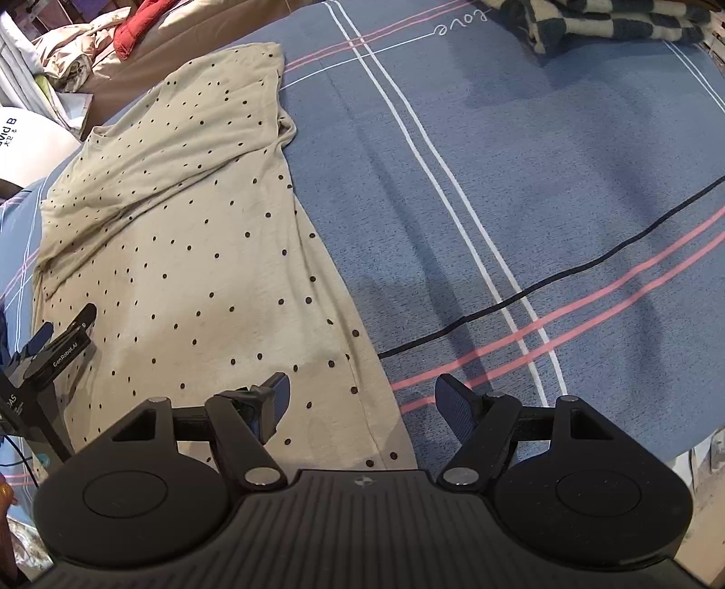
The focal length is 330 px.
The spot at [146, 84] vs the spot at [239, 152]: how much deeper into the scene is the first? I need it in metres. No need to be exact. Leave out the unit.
0.57
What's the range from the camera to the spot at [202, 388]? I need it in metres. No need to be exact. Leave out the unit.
0.22
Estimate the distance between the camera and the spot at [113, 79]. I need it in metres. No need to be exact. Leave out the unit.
0.75
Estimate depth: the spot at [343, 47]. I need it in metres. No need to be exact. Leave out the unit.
0.30
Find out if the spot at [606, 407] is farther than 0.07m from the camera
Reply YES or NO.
YES
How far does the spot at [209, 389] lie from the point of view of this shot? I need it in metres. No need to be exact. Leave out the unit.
0.22
